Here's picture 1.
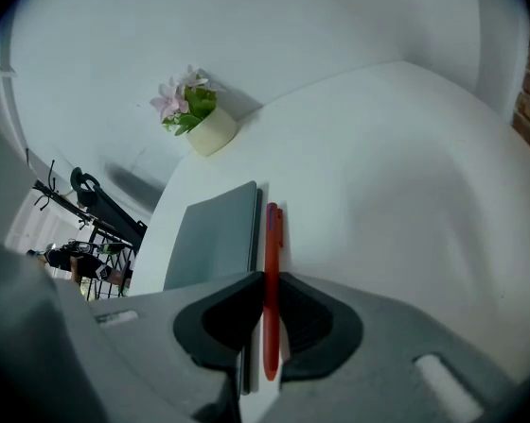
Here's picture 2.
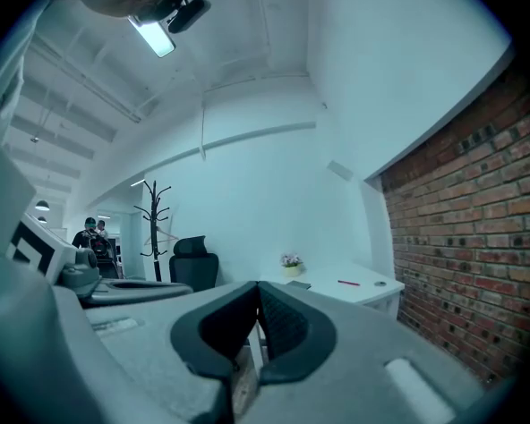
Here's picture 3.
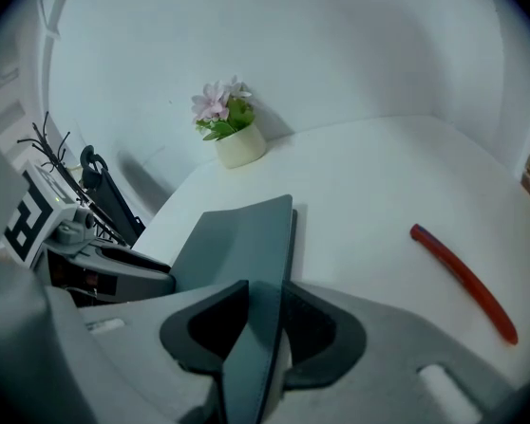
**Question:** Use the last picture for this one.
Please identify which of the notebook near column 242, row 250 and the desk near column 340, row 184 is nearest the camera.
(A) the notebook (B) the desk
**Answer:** A

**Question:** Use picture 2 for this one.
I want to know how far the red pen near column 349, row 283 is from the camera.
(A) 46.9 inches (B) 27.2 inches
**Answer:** B

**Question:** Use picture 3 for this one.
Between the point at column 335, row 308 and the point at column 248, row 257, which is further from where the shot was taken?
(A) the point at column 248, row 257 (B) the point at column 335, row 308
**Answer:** A

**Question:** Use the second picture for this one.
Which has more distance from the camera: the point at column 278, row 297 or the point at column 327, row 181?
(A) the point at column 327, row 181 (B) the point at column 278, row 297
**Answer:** A

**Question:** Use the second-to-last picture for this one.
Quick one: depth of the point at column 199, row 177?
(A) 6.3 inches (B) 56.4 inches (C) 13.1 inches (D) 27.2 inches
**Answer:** B

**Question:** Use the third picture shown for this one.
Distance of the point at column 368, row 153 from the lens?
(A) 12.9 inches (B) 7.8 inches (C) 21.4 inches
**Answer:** B

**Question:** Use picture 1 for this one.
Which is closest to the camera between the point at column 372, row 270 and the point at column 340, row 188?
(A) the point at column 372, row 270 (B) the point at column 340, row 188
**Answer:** A

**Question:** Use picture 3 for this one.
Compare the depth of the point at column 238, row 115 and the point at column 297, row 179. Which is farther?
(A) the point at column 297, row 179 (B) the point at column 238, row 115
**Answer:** B

